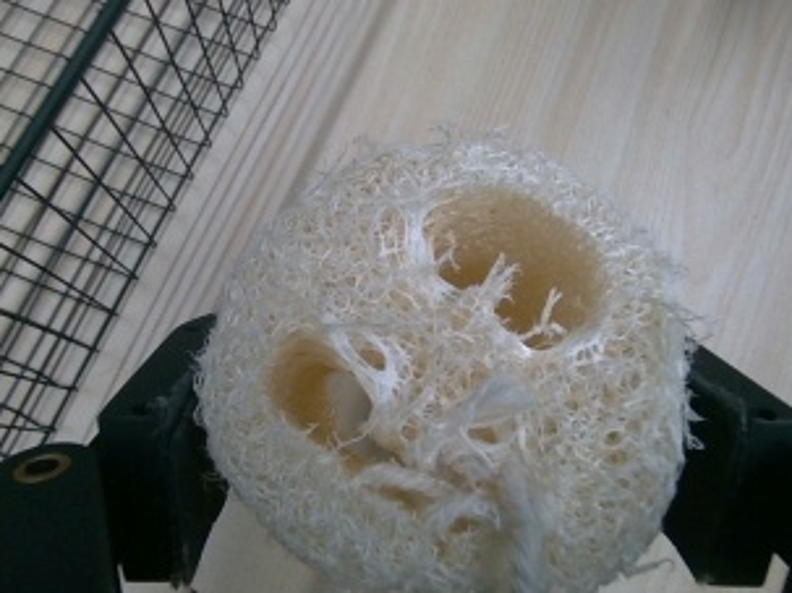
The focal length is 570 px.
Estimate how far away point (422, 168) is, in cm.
7.7
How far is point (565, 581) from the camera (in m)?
0.063
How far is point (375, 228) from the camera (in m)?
0.073
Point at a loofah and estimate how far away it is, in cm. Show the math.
Pixel: (445, 393)
Opposite edges: (228, 289), (684, 460)
Apparent size = √((684 − 228)² + (460 − 289)²) = 487 px
Physical size ≈ 6.0 cm
Depth = focal length × physical size / apparent size = 570 × 6.0 / 487 = 7.0 cm
